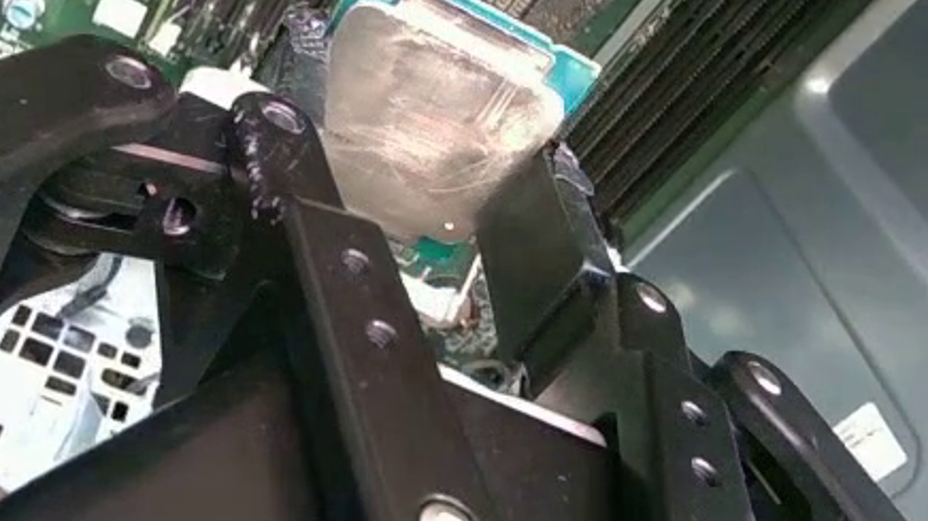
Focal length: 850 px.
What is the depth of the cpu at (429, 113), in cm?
15.0
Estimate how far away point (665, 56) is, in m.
0.25
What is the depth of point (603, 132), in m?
0.27
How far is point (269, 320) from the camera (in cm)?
8.8
